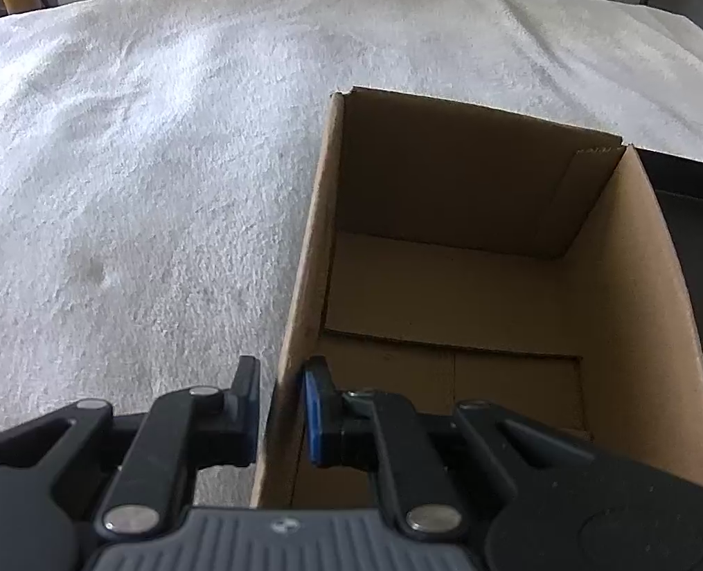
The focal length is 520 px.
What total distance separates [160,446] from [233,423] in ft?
0.075

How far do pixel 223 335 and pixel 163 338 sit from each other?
33 mm

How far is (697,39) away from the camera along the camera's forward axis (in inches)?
21.14

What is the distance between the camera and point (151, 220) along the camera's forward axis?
31.5cm

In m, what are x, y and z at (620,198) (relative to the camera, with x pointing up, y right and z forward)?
(0.038, 0.130, 0.220)

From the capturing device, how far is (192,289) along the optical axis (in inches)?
11.07

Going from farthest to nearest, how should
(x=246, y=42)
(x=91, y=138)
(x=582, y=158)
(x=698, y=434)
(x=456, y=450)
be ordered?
(x=246, y=42) > (x=91, y=138) > (x=582, y=158) > (x=698, y=434) > (x=456, y=450)

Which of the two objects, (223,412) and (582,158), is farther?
(582,158)

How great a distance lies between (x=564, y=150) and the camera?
22.4cm

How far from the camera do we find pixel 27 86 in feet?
1.468

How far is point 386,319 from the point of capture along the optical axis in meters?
0.250

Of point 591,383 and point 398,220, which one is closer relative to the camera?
point 591,383

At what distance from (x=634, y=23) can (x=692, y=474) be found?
628 millimetres

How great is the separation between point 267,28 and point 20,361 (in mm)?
440

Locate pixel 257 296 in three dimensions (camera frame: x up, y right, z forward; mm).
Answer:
(-6, -51, 280)

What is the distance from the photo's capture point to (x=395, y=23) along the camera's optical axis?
0.524 metres

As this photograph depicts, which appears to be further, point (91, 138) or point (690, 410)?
point (91, 138)

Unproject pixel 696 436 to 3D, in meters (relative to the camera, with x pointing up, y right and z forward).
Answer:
(-0.055, 0.124, 0.147)

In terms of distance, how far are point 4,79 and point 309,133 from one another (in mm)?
395

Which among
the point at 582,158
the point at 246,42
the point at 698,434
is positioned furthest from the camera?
the point at 246,42

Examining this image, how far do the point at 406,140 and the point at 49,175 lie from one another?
11.31 inches

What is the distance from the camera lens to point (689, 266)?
0.303 m

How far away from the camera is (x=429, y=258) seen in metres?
0.272
